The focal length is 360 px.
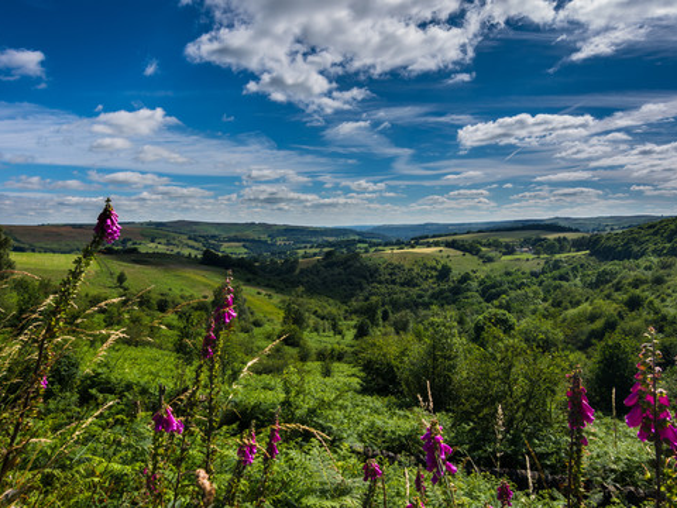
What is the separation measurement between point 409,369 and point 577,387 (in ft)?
62.0

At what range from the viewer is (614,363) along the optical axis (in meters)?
39.6

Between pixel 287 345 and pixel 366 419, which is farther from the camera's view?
pixel 287 345

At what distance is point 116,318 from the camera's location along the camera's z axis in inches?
113

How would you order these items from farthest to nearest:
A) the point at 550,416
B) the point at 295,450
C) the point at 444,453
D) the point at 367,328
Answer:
the point at 367,328 → the point at 550,416 → the point at 295,450 → the point at 444,453

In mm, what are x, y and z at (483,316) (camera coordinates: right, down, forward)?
(25248, 11133, 62964)

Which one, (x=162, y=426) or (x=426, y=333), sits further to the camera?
(x=426, y=333)

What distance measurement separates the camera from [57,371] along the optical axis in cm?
1053

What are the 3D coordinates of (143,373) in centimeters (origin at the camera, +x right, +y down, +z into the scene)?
(-695, 426, 1260)

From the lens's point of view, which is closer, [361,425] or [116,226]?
[116,226]

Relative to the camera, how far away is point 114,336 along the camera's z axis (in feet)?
9.24

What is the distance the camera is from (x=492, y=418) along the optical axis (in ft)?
44.8

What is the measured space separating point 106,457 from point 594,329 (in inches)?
3404

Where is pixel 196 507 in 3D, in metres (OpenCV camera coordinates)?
(-0.96, 1.71, 2.40)

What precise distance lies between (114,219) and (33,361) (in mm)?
2033

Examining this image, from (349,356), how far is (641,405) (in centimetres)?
4657

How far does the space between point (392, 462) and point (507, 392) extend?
845cm

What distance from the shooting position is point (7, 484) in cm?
264

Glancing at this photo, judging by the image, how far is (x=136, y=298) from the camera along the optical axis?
3.21m

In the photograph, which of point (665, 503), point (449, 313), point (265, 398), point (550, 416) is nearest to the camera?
point (665, 503)

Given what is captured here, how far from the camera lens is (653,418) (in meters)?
2.54

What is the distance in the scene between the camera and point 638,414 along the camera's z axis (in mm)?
2793

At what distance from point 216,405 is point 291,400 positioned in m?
9.62
